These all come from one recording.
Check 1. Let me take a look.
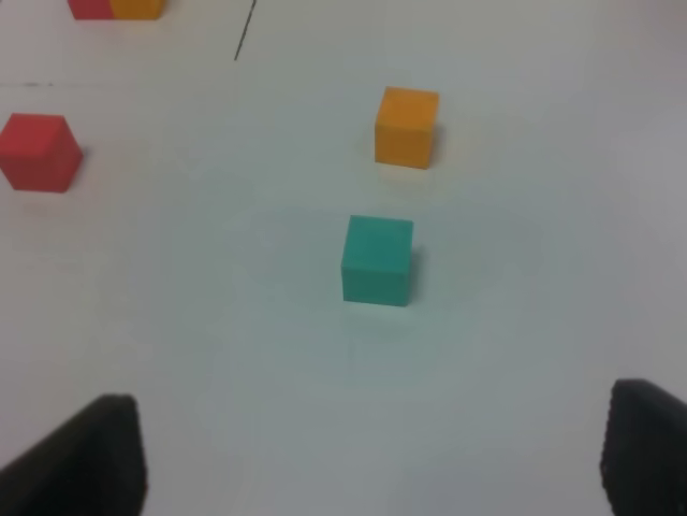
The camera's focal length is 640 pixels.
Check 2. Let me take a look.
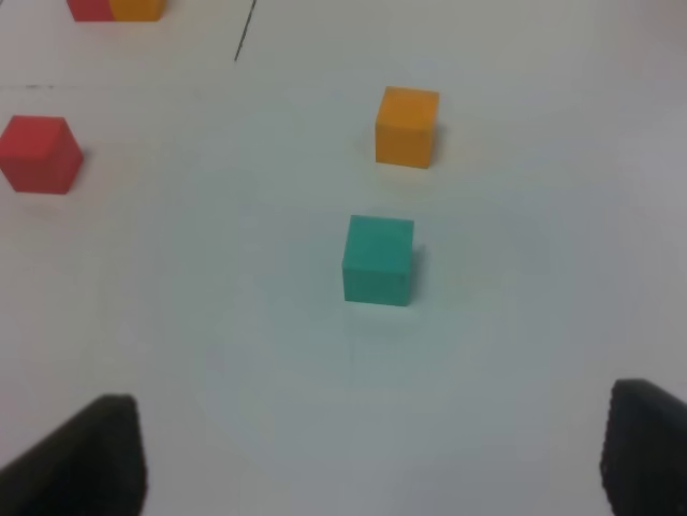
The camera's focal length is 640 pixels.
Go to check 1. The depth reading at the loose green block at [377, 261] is 39 cm.
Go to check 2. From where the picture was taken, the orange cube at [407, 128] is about 46 cm away.
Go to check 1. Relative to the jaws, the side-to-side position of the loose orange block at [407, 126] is 4 cm right.
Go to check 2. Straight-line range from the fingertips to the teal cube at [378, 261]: 27 cm.
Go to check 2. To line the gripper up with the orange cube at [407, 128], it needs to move 4 cm right.
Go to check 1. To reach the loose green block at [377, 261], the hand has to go right.
